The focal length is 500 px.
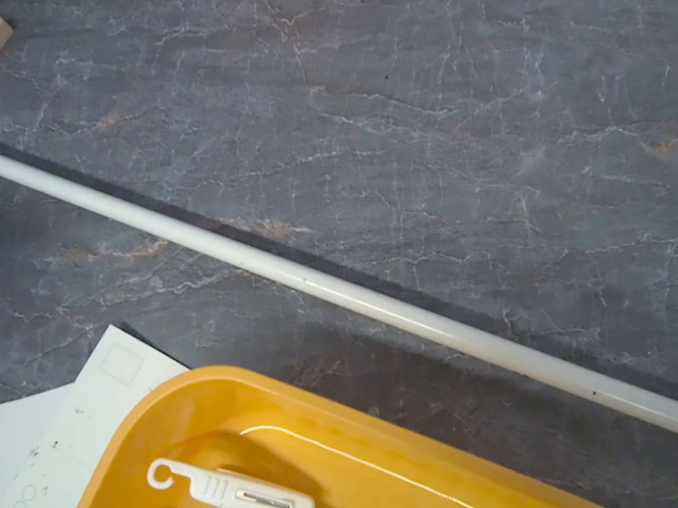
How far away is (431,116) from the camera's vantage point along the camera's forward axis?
0.33 metres

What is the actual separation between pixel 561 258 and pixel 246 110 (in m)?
0.23

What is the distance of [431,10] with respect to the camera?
0.36 m

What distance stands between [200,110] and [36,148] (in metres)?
0.13

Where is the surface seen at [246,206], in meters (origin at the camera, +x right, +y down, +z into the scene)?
(-0.059, -0.029, 0.335)

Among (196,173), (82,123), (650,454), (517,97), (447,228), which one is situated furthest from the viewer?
(82,123)

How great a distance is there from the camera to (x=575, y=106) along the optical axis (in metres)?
0.30

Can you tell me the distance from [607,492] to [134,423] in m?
0.22

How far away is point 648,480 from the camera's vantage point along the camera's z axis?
0.23 m

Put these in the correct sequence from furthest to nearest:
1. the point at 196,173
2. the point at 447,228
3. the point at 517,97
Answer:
the point at 196,173 > the point at 517,97 > the point at 447,228

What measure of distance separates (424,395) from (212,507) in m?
0.12

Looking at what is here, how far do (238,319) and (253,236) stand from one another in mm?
51

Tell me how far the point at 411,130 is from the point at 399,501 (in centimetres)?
20.8

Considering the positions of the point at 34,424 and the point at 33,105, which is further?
the point at 33,105

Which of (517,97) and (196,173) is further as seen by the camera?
(196,173)

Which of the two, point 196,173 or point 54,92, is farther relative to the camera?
point 54,92

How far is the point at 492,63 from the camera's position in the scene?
331 millimetres

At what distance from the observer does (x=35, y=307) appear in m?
0.34

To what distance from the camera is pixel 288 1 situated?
0.40m

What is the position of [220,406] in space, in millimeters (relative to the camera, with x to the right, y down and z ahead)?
(-57, 70, 253)

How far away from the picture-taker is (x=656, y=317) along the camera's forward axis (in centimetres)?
25.0

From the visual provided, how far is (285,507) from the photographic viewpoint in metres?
0.24

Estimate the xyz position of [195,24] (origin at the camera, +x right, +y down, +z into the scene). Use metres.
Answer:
(-0.111, -0.170, 0.409)
